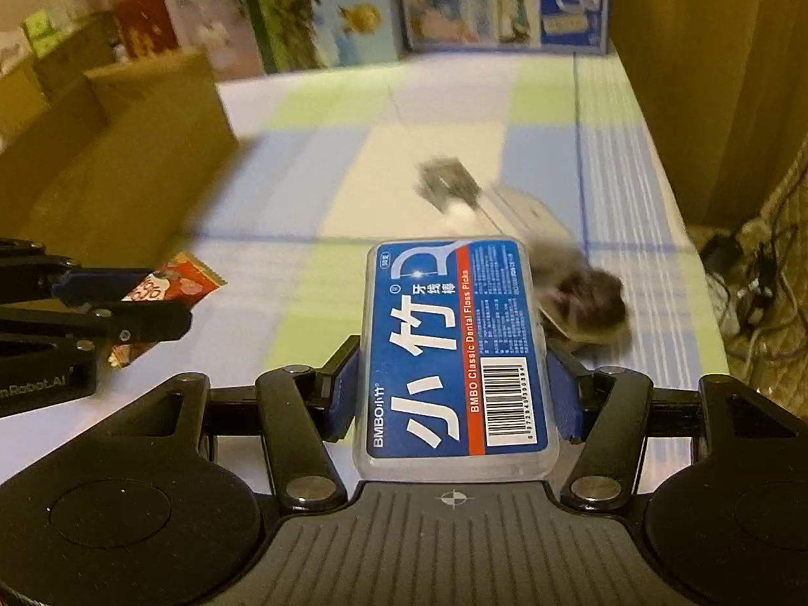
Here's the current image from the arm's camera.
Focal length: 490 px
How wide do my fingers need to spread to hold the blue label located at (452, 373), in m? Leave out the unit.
0.042
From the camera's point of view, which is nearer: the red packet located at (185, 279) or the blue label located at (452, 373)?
blue label
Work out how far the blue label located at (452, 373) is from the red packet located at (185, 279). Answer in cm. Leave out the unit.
15.8
